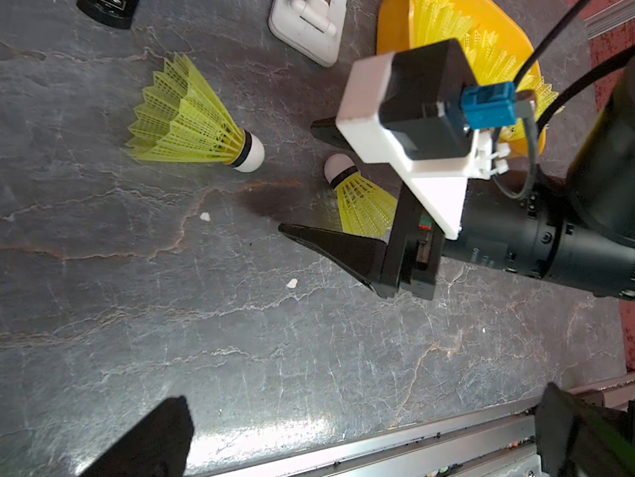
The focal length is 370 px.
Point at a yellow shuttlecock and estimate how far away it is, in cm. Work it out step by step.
Position in the image: (184, 128)
Edges: (157, 161), (222, 104)
Apparent size = sqrt((222 - 157)**2 + (161 - 104)**2) = 86 px
Physical size ~ 4.9 cm
Distance = focal length * physical size / apparent size = 370 * 4.9 / 86 = 21.1 cm
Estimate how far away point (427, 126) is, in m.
0.12
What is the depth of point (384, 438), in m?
0.32
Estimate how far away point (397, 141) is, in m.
0.14
